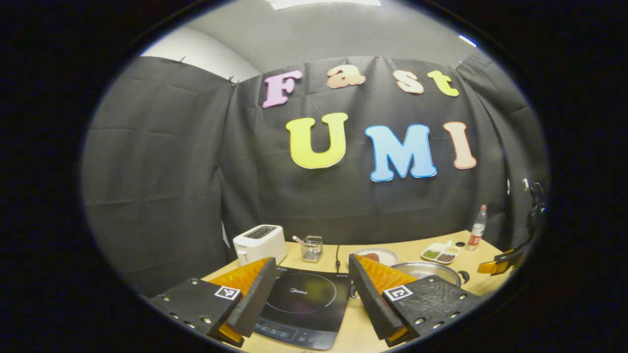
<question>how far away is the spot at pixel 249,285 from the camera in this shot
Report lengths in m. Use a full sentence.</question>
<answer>In this image, the depth of the spot at pixel 249,285 is roughly 0.087 metres.</answer>
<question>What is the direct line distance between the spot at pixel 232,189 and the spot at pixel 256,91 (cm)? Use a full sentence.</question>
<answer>The 3D distance between the spot at pixel 232,189 and the spot at pixel 256,91 comes to 84.3 centimetres.</answer>
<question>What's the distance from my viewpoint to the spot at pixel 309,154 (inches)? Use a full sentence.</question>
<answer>The spot at pixel 309,154 appears at a camera distance of 32.9 inches.</answer>
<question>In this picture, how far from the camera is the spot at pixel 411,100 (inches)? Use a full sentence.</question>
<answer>Relative to the camera, the spot at pixel 411,100 sits at a depth of 27.2 inches.</answer>
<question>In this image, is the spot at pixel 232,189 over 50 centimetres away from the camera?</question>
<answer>yep</answer>
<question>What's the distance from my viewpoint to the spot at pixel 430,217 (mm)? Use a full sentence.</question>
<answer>The distance between the lens and the spot at pixel 430,217 is 694 millimetres.</answer>
